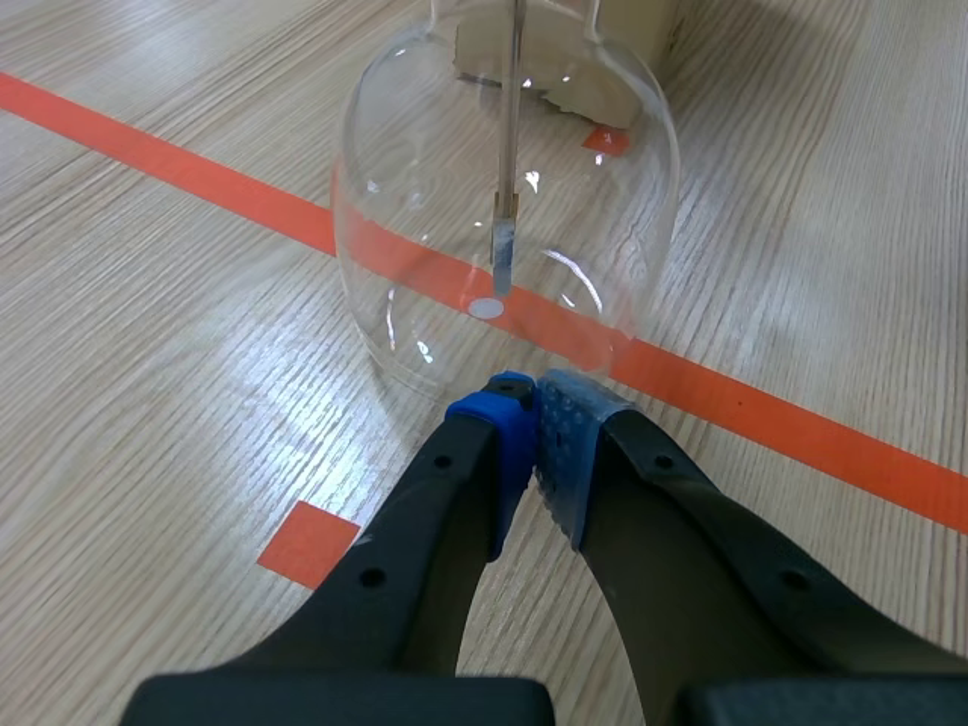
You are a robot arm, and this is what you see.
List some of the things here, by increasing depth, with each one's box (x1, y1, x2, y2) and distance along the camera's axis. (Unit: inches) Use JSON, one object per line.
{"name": "clear glass flask", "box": [331, 0, 679, 398], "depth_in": 9.9}
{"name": "beige box", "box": [455, 0, 691, 129], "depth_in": 10.4}

